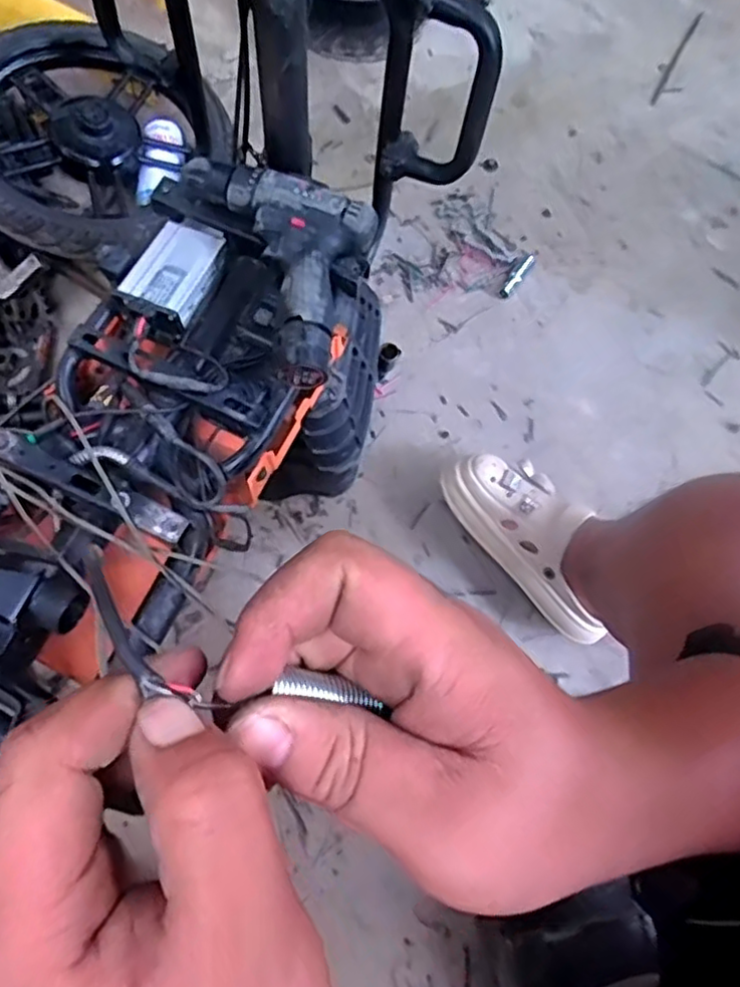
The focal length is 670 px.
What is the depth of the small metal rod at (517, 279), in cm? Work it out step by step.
Edge pixels: (531, 253), (500, 298)
Actual size ≈ 8.6 cm
Size in the image = √((531 - 500)² + (298 - 253)²) = 55 px
Distance = focal length · actual size / size in the image = 670 · 8.6 / 55 = 104.8 cm
